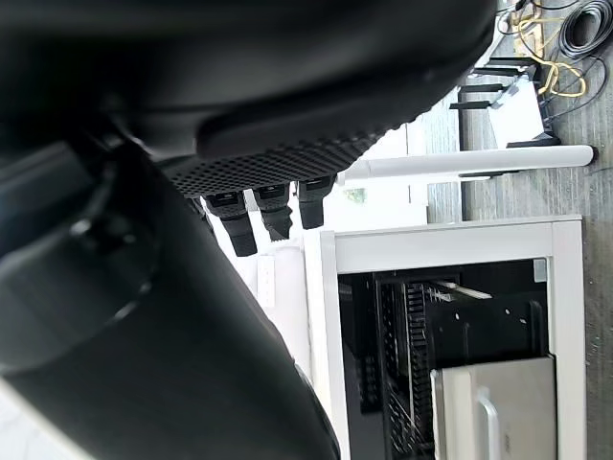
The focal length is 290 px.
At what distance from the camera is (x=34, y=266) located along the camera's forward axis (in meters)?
0.040

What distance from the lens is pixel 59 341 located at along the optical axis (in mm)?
42

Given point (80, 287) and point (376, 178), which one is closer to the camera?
point (80, 287)

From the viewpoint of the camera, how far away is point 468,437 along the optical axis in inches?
19.93

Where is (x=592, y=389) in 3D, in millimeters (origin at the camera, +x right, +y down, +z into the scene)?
(741, 388, 729)

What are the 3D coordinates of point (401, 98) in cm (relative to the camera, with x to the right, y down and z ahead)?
(2.0, -2.9, 6.0)

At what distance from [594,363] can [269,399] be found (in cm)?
103.9

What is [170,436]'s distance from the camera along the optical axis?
5.2 cm

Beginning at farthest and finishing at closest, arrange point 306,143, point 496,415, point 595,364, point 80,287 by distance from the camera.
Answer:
point 595,364 > point 496,415 > point 306,143 > point 80,287

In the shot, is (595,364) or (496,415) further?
(595,364)

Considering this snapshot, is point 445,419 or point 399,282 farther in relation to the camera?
point 399,282

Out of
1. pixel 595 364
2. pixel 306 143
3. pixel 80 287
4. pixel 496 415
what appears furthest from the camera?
pixel 595 364

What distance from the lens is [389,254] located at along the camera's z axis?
727mm

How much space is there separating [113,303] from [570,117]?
4.080ft

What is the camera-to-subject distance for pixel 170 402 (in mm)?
51

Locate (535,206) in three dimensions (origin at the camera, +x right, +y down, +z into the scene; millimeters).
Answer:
(791, -113, 989)

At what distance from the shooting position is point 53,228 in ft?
0.137

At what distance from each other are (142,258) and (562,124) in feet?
4.105

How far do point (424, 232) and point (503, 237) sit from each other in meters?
0.191

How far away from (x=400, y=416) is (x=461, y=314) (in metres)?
0.426

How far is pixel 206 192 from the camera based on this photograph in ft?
0.285

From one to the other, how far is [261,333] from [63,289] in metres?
0.036

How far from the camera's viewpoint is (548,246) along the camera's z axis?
0.710 m
